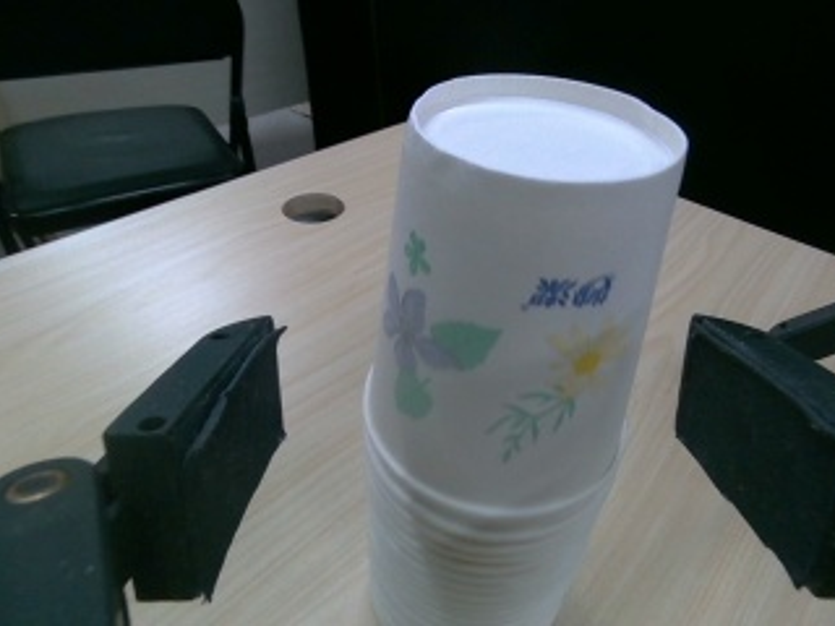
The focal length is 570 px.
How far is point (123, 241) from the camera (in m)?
0.40
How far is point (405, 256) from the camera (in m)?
0.11
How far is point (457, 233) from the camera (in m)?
0.10
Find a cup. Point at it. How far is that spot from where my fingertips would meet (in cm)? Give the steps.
Where the fingertips would meet: at (473, 351), depth: about 11.4 cm
Cup: at (541, 163), depth: about 9.4 cm
Ahead = object depth - fingertip depth = 9.4 - 11.4 = -2.0 cm
Right of the fingertips: about 1.0 cm
Down from the fingertips: about -3.2 cm
Distance = sqrt(ahead^2 + right^2 + down^2) = sqrt((-2.0)^2 + 1.0^2 + (-3.2)^2) = 3.9 cm
